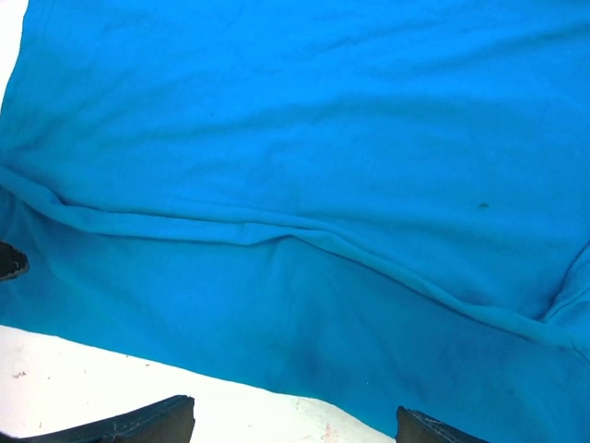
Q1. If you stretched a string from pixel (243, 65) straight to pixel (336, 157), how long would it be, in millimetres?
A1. Somewhere around 82 mm.

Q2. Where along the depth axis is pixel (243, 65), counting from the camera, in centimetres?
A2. Pixel (243, 65) sits about 22.6 cm away.

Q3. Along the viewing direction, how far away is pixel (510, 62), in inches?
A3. The depth is 8.3 in.

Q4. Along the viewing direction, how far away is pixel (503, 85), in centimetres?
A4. I'd say 21.2 cm.

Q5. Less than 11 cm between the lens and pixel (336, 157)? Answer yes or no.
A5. No

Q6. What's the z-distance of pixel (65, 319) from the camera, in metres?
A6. Depth: 0.254 m.

